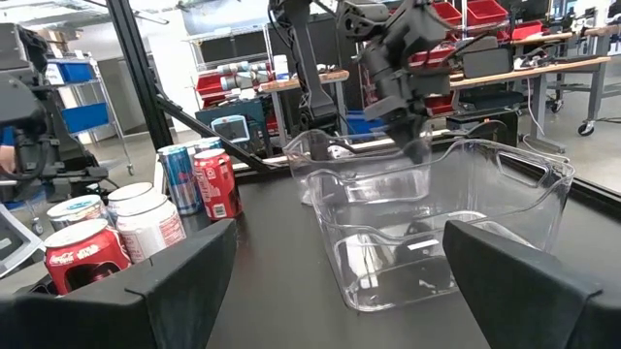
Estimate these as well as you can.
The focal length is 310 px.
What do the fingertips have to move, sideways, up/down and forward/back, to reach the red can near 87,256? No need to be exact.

Should be 22 centimeters left, 12 centimeters down and 15 centimeters forward.

